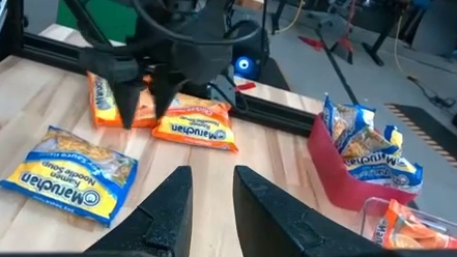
(1) how far and which way, in camera directions (left/right, up/down, forward/back), is the orange Maruchan packet near (x=402, y=232) from the blue packet near (x=73, y=174)?
(A) 389 mm to the left; 67 mm down; 12 mm back (B) 389 mm to the right; 67 mm down; 12 mm back (C) 389 mm to the left; 67 mm up; 12 mm back (D) 389 mm to the right; 67 mm up; 12 mm back
Solution: (B)
(2) Choose right or left: which side of the blue packet near (x=73, y=174) is the red-and-yellow Maruchan packet near (x=195, y=123) on in the image?
(A) left (B) right
Solution: (B)
(3) From this view, does the blue packet near (x=73, y=174) appear narrower than 200 mm?
(A) Yes (B) No
Solution: (A)
(4) Up or down in the image: which way must the red-and-yellow Maruchan packet near (x=195, y=123) move to reach the blue packet near (x=73, y=174)?
(A) up (B) down
Solution: (B)
(5) Destination is the red-and-yellow Maruchan packet near (x=195, y=123). Moving the orange Maruchan packet near (x=402, y=232) there: closer to the camera or farther from the camera?
(A) closer (B) farther
Solution: (B)
